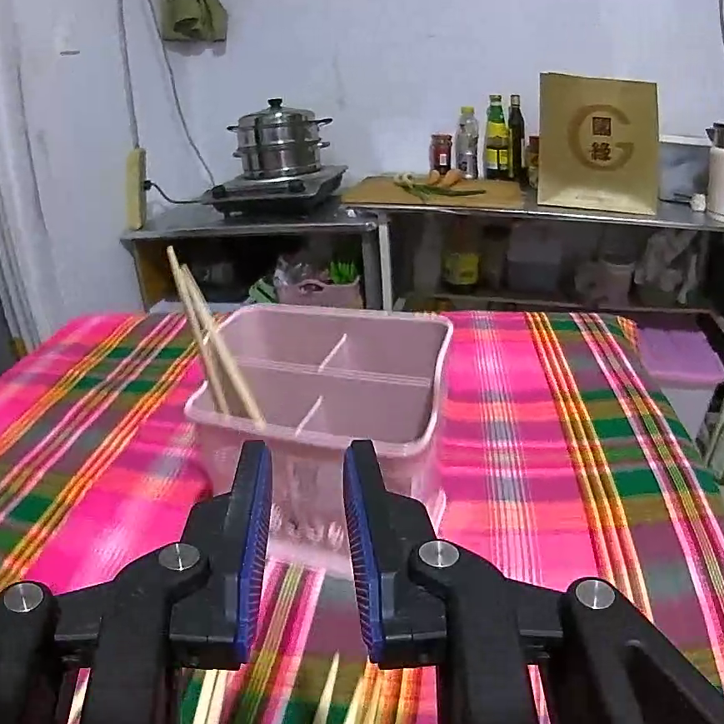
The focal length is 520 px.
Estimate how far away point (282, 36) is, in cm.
148.9
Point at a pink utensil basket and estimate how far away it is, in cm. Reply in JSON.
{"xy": [332, 376], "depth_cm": 29.8}
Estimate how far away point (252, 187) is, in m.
1.311
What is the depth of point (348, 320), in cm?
33.4
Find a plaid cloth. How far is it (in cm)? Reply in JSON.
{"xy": [572, 470], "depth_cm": 35.1}
